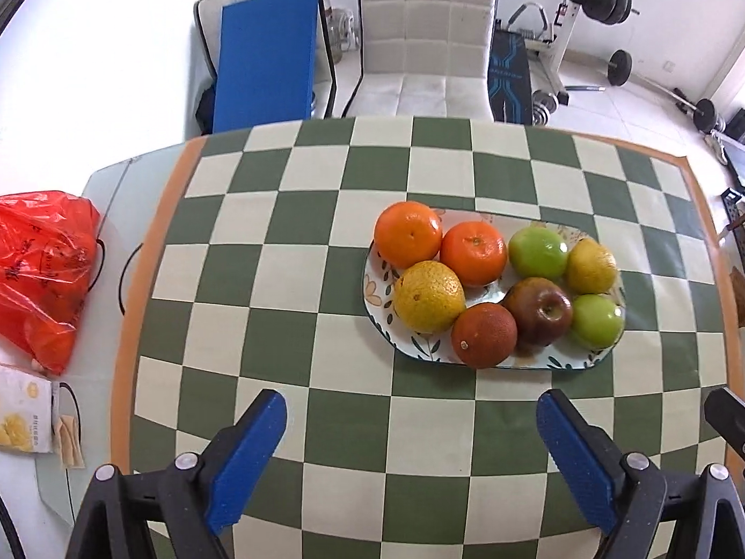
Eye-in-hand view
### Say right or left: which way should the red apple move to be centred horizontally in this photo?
Left

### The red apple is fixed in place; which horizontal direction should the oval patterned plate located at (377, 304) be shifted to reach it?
Right

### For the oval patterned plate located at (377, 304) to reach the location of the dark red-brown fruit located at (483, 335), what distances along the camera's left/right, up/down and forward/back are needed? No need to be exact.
Right by 3 in, down by 1 in, back by 2 in

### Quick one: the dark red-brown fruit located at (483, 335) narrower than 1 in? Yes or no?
No

